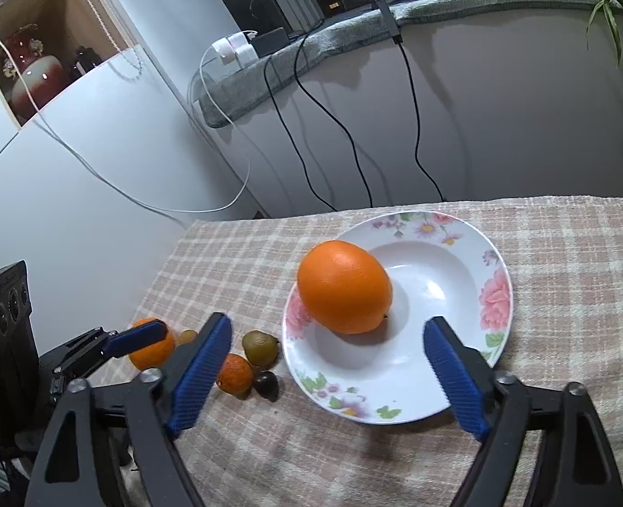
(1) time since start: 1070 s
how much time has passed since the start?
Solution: 1070 s
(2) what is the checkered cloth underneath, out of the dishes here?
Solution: it's under the white plate with the flower pattern.
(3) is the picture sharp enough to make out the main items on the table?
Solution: yes, it's a bit soft but the main items are clear.
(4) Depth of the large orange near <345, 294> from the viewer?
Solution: The estimated depth of the large orange near <345, 294> from the camera is 7.4 in.
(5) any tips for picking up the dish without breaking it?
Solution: grip the rim gently and keep it level
